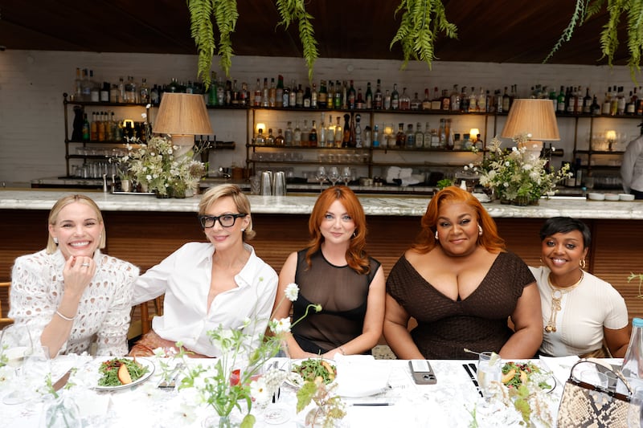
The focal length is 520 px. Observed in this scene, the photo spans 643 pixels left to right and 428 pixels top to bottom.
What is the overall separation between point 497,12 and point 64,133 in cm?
547

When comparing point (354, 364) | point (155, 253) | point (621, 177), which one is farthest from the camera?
point (621, 177)

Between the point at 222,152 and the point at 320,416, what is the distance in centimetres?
577

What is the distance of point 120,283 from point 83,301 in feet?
0.50

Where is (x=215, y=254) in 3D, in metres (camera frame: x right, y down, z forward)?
(-0.47, 0.18, 2.31)

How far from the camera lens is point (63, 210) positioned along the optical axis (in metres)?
2.01

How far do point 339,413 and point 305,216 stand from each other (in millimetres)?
2310

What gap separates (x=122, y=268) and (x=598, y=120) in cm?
652

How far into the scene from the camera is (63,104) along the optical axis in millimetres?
6512

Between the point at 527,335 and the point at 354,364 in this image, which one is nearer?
the point at 354,364

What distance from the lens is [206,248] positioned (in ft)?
7.55

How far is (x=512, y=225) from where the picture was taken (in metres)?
3.47

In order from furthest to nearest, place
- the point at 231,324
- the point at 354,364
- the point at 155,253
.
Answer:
the point at 155,253 > the point at 231,324 > the point at 354,364

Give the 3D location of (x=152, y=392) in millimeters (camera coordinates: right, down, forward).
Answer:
(-372, 393, 1145)

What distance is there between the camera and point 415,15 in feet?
4.71

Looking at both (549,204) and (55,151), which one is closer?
(549,204)

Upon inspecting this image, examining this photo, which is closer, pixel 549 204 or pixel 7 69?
pixel 549 204

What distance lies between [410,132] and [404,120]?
0.87 feet

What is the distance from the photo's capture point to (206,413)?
143cm

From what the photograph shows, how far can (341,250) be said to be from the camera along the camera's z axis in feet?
7.97

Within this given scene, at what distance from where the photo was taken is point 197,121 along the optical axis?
12.2 feet

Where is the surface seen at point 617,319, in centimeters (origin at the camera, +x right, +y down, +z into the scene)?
(127, 45, 223)

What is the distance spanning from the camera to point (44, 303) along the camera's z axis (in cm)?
200
